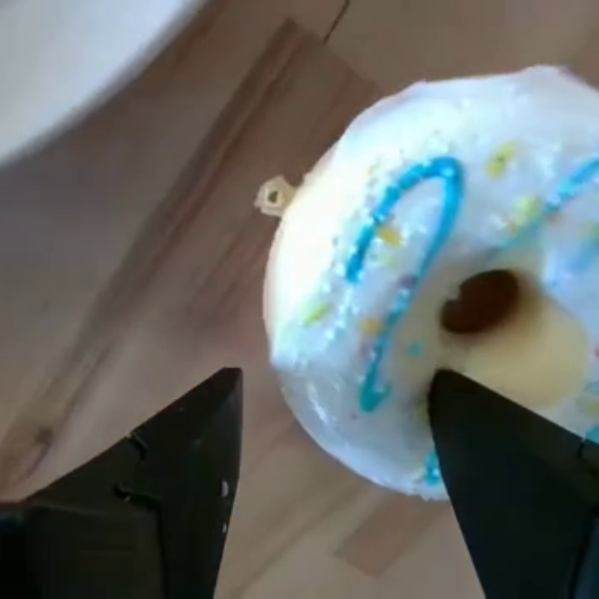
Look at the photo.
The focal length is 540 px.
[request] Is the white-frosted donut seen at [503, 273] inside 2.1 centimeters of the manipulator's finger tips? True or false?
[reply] false
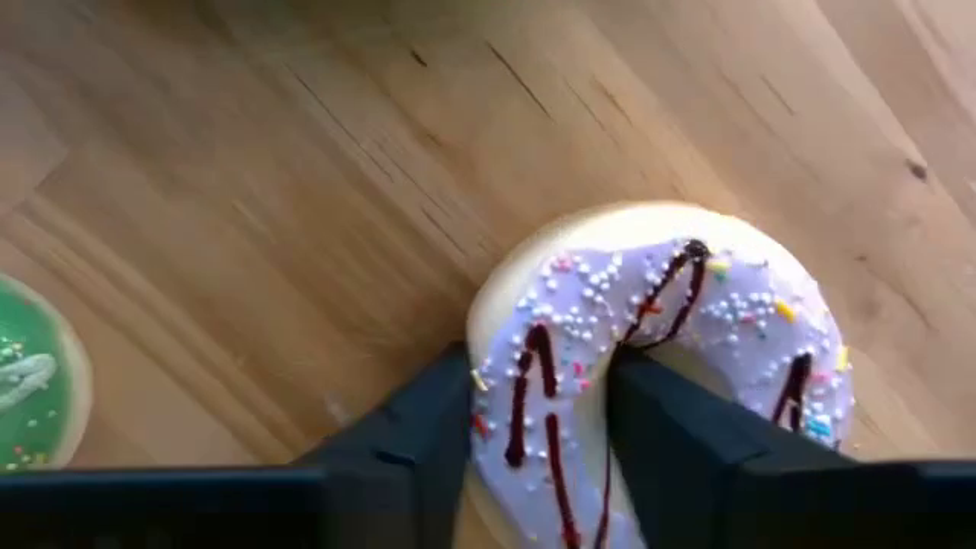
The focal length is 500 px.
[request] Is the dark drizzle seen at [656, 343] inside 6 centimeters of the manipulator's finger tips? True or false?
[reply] true
